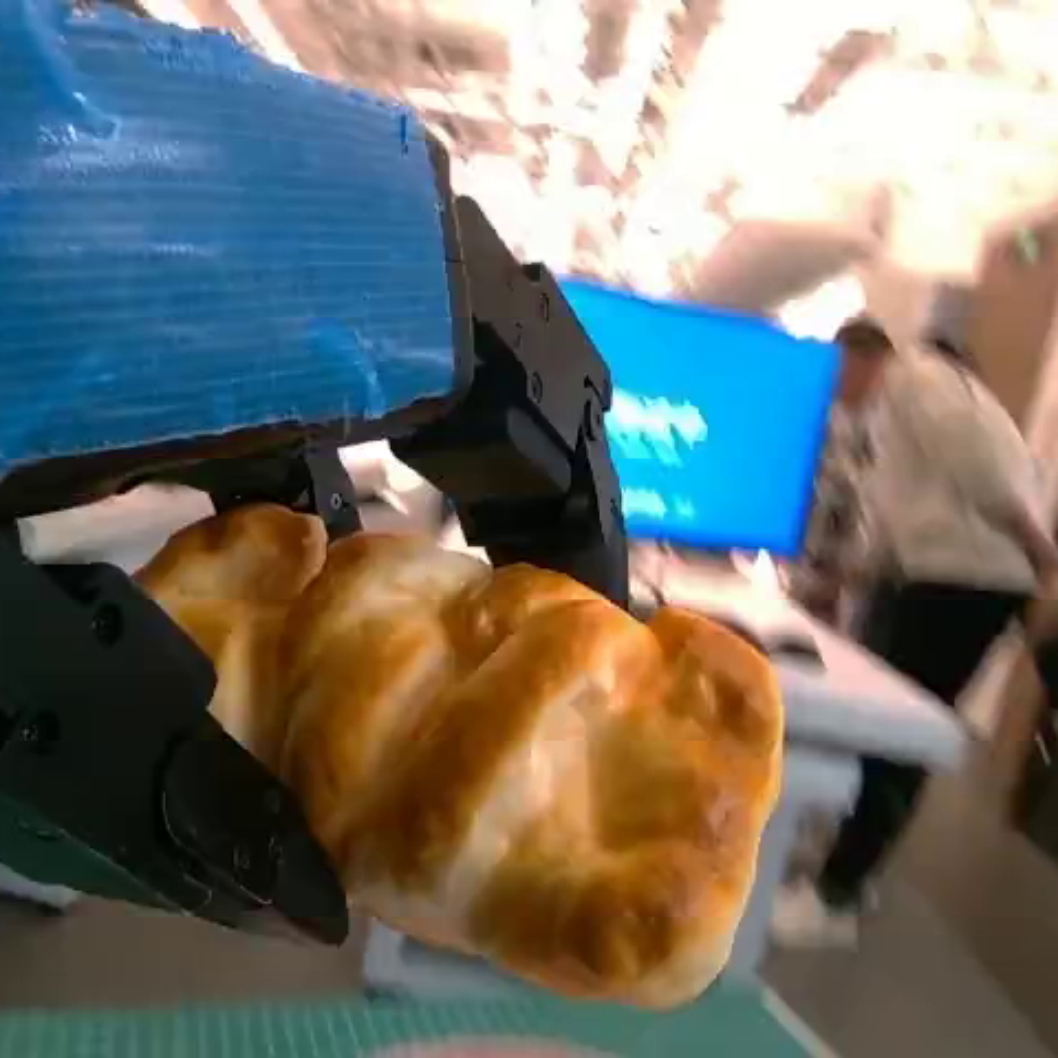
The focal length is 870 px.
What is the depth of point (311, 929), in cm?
10.0
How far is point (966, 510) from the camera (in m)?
1.770
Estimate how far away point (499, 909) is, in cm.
9.6
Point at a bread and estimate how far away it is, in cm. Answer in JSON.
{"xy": [532, 772], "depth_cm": 9.7}
